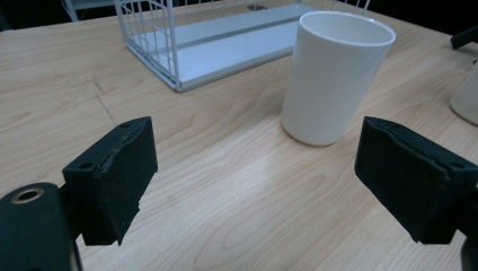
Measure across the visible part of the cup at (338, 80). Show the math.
Actual size ≈ 6.2 cm
Edge pixels: (292, 71), (369, 87)
Apparent size = √((369 − 292)² + (87 − 71)²) = 79 px
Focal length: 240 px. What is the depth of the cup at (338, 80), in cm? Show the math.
Depth = focal length × actual size / apparent size = 240 × 6.2 / 79 = 18.8 cm
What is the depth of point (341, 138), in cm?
24.3
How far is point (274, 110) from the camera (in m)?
0.27
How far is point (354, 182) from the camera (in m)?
0.21
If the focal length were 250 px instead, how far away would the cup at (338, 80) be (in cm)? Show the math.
Depth = focal length × actual size / apparent size = 250 × 6.2 / 79 = 19.6 cm
